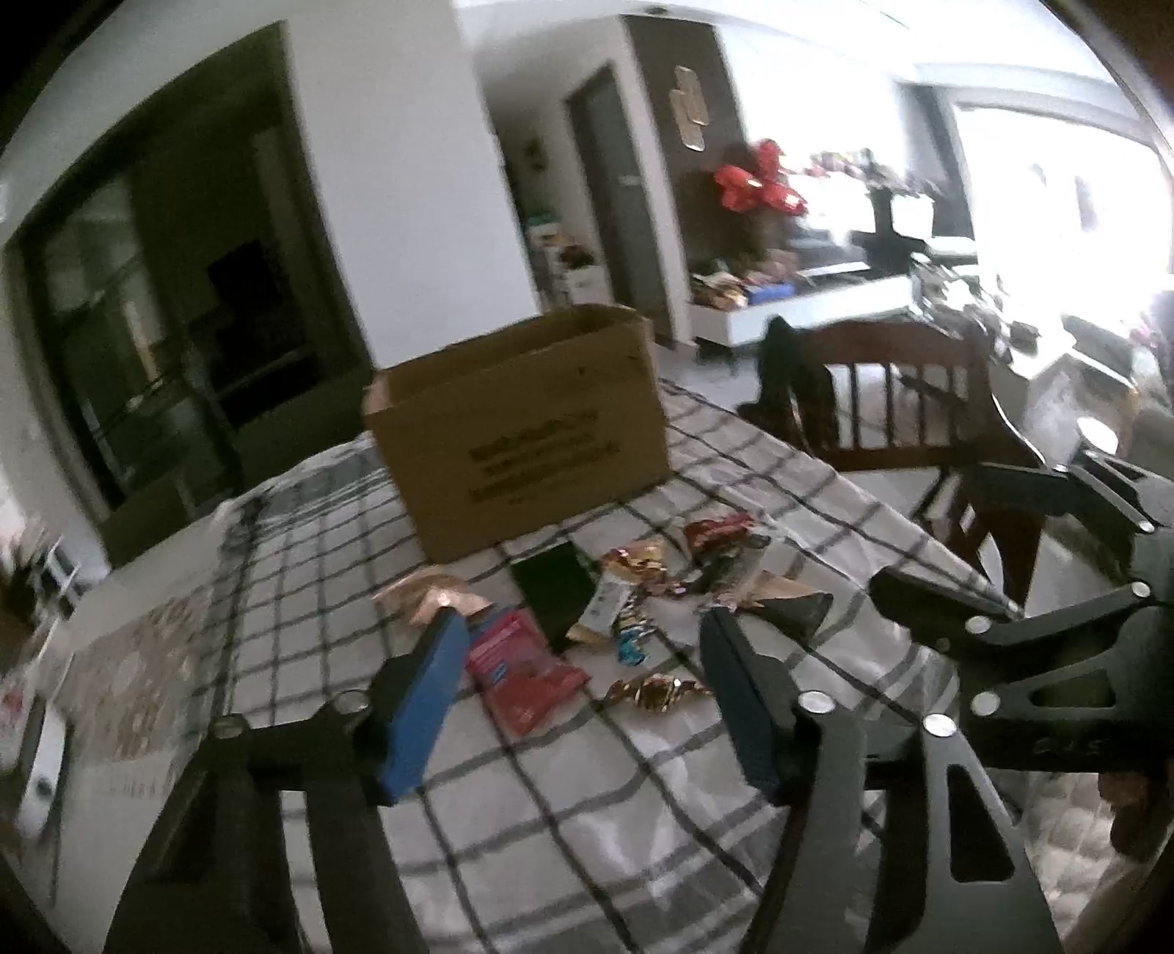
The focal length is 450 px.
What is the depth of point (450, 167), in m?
1.14
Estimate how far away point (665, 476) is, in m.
0.41
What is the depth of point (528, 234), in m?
3.66
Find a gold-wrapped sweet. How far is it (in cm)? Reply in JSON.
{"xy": [654, 690], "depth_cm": 23.1}
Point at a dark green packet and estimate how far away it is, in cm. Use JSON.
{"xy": [558, 588], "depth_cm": 32.5}
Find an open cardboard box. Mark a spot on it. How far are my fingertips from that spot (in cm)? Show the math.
Where the fingertips would meet: pixel (580, 616), depth ≈ 13.1 cm
Open cardboard box: pixel (514, 426), depth ≈ 33.8 cm
Ahead = object depth − fingertip depth = 33.8 − 13.1 = 20.7 cm
Right of the fingertips ≈ -5.1 cm
Down from the fingertips ≈ -9.0 cm
Distance = √(ahead² + right² + down²) = √(20.7² + (-5.1)² + (-9.0)²) = 23.1 cm
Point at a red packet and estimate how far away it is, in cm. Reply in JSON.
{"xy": [525, 676], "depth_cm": 25.5}
